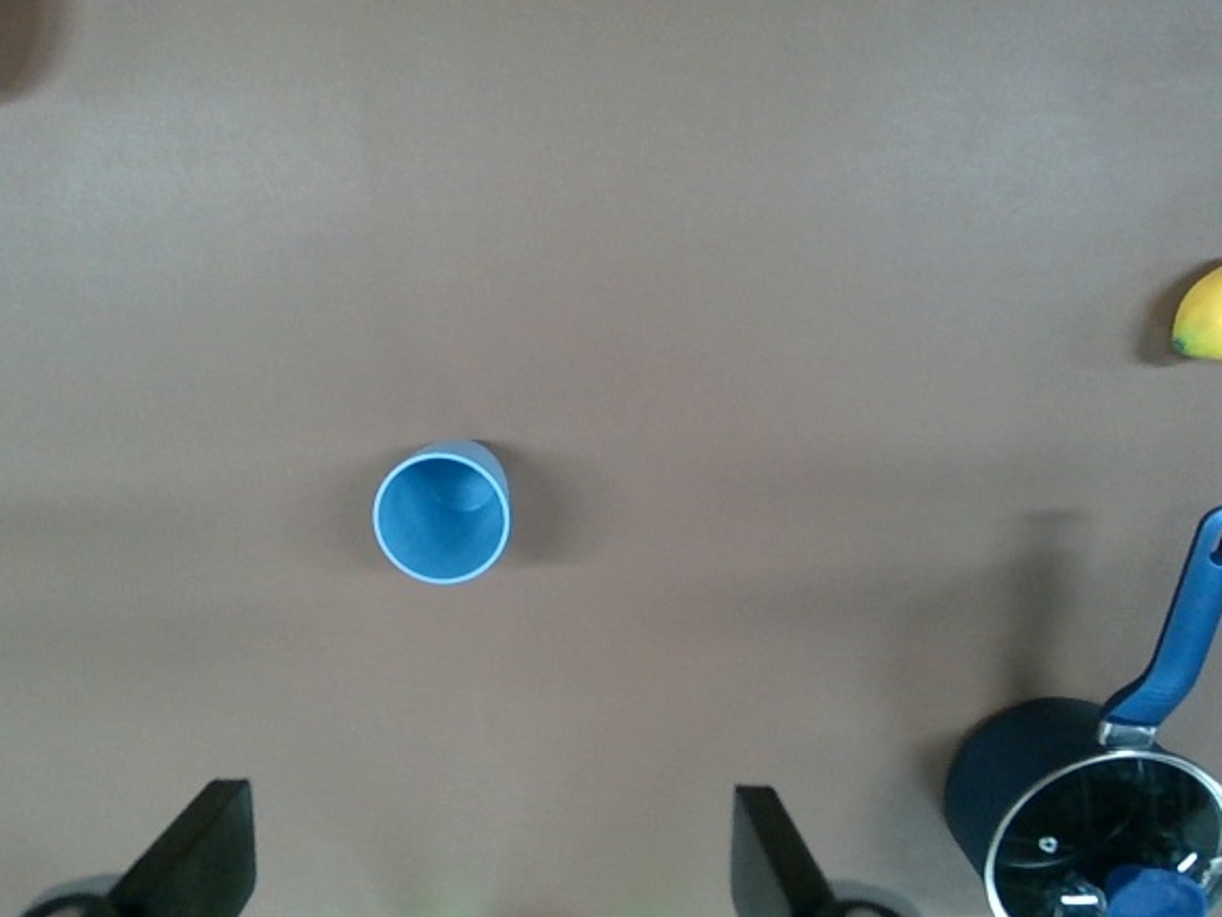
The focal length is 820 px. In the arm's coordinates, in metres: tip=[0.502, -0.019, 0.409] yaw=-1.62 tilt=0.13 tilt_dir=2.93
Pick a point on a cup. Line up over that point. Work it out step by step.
Cup: pixel (444, 503)
Spot straight below the gripper: (544, 447)
Offset right in the picture ≈ -0.071 m
Offset up in the picture ≈ -0.039 m
Picture right, in the arm's axes = (cos(yaw), sin(yaw)) = (cos(-1.62), sin(-1.62)) = (-0.049, -0.999)
Picture up, in the arm's axes = (-sin(yaw), cos(yaw)) = (0.999, -0.049)
Move = offset right × picture right + offset up × picture up = -0.071 × (-0.049, -0.999) + (-0.039) × (0.999, -0.049) = (-0.035, 0.073) m
Goal = tip + move = (0.502, -0.019) + (-0.035, 0.073) = (0.467, 0.054) m
Length of the move = √((-0.035)² + 0.073²) = 0.081 m
Lined up to begin with (within 0.02 m)? 0.081 ≥ 0.02, so no
